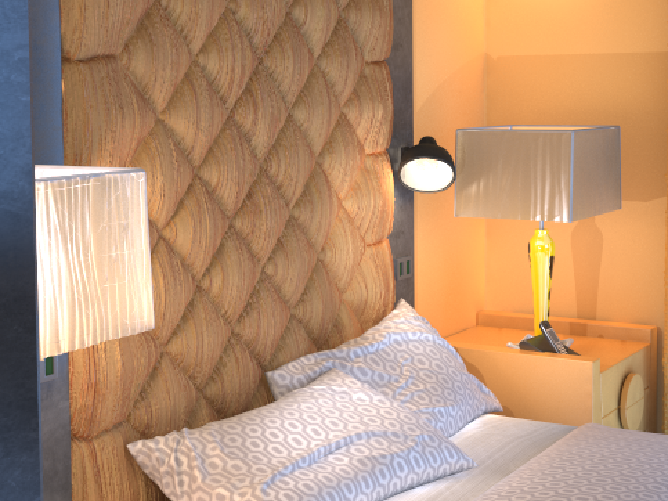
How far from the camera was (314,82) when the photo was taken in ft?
11.8

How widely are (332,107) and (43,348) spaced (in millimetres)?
1807

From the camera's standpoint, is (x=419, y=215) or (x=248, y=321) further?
(x=419, y=215)

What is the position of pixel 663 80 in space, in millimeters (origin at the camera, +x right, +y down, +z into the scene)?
(1197, -617, 4449)

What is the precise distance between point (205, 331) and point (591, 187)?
5.07ft

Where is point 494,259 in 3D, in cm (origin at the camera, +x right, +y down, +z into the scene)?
(64, 3, 489)

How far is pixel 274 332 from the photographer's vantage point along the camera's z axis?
3.48m

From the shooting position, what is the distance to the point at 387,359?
3716 millimetres

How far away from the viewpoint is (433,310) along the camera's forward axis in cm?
454

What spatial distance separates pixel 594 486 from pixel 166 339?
43.4 inches

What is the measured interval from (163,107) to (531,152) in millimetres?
1447

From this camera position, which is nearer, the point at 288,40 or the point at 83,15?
the point at 83,15

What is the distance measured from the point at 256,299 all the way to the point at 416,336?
0.64m

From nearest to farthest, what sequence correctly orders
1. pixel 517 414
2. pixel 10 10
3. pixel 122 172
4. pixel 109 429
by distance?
pixel 10 10 → pixel 122 172 → pixel 109 429 → pixel 517 414

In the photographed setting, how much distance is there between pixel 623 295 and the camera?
15.2 ft

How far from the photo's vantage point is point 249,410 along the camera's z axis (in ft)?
11.3

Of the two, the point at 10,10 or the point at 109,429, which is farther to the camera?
the point at 109,429

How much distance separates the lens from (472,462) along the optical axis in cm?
332

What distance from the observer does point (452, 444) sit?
331 centimetres

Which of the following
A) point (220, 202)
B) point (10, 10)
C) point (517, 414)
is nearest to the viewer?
point (10, 10)

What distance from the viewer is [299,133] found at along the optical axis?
11.6 ft

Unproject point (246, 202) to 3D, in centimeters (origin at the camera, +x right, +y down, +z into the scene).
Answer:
(-24, -13, 337)

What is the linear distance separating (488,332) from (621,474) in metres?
1.66
